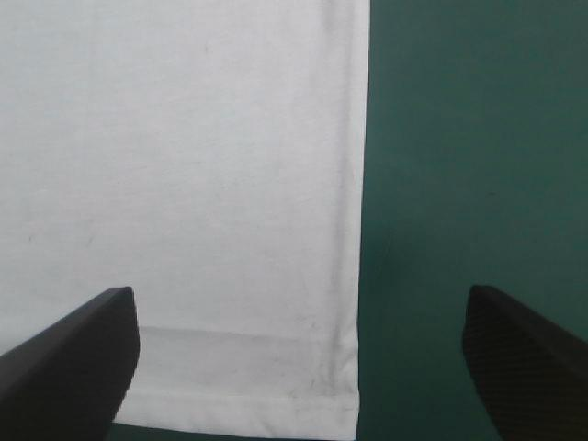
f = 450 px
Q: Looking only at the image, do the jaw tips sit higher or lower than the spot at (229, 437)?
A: Higher
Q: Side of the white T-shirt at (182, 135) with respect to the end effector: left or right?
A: Left
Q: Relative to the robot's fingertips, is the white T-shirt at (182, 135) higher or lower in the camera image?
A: Higher
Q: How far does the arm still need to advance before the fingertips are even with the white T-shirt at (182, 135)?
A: About 147 millimeters
